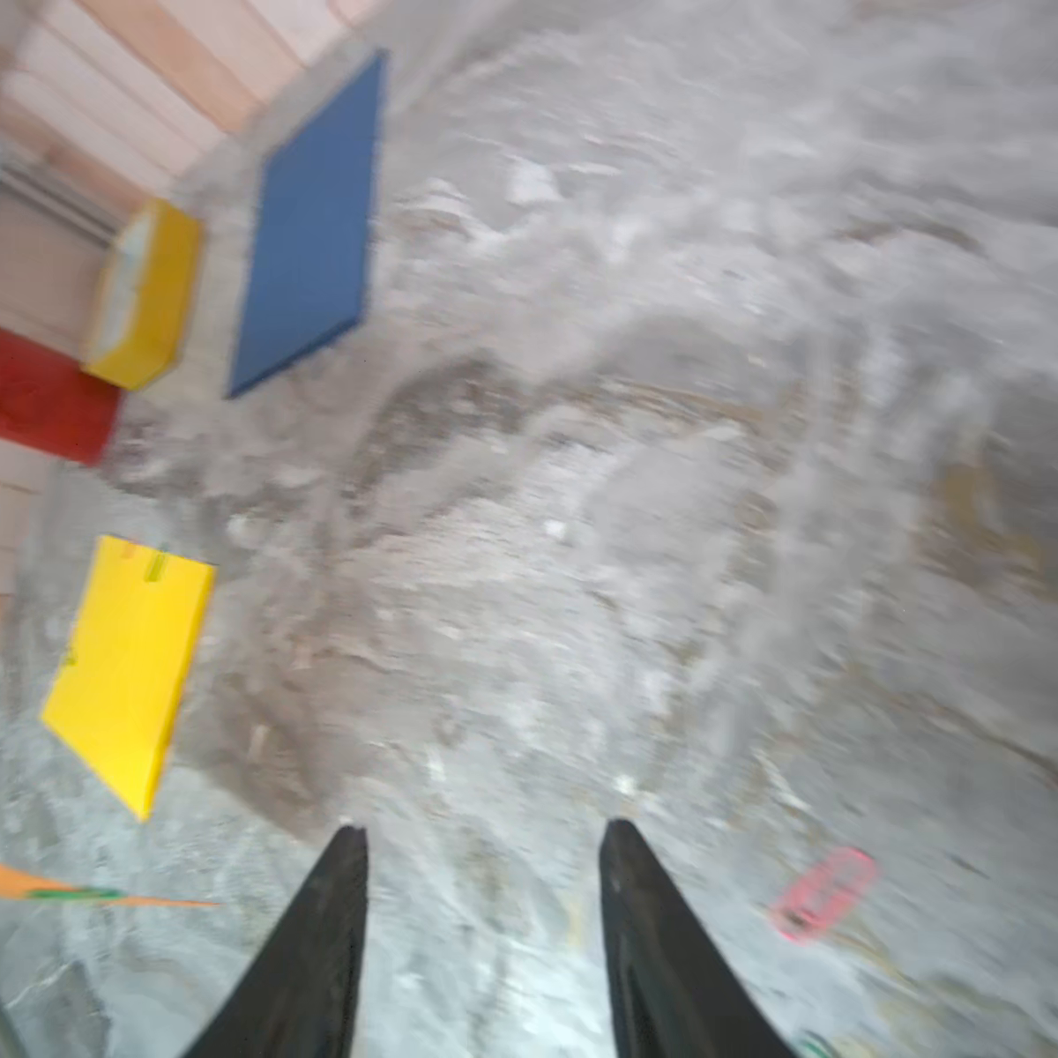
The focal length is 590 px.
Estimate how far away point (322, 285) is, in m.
0.387
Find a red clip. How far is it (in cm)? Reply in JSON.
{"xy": [825, 894], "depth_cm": 15.0}
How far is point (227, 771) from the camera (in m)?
0.327
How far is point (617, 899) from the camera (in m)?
0.084
